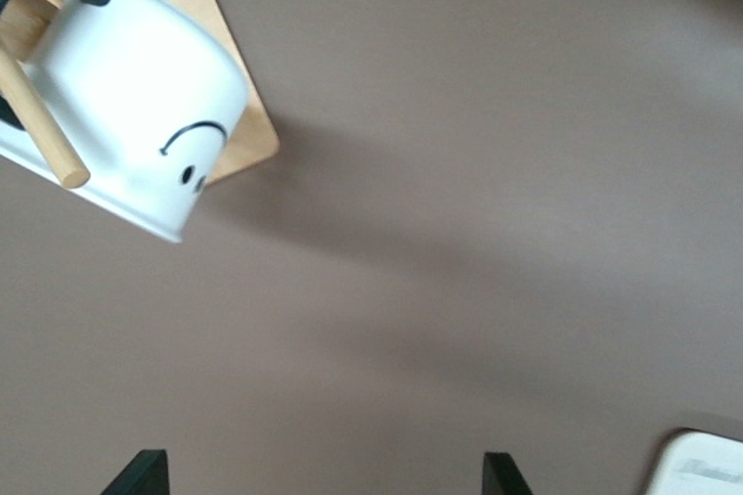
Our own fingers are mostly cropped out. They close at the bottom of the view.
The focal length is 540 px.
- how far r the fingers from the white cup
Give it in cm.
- The white cup lies roughly 16.1 cm from the fingertips.
